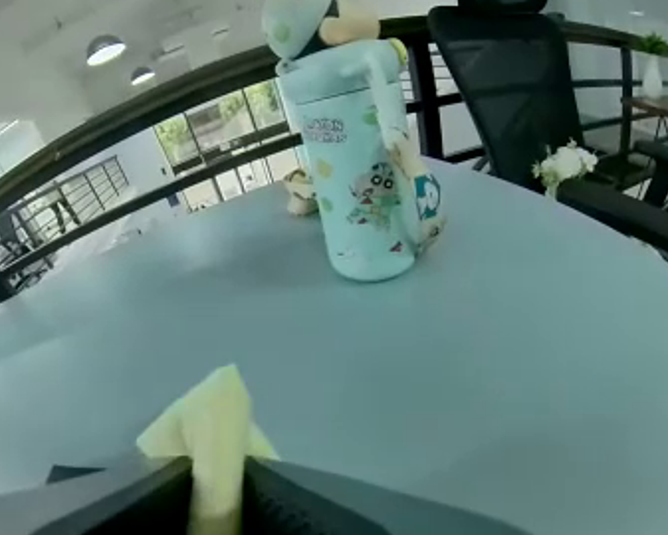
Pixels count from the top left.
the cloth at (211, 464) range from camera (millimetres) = 79
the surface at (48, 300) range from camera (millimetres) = 336
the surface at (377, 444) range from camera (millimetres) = 142
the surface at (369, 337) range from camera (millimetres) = 206
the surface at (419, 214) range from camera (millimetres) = 209
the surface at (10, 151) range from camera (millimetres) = 2643
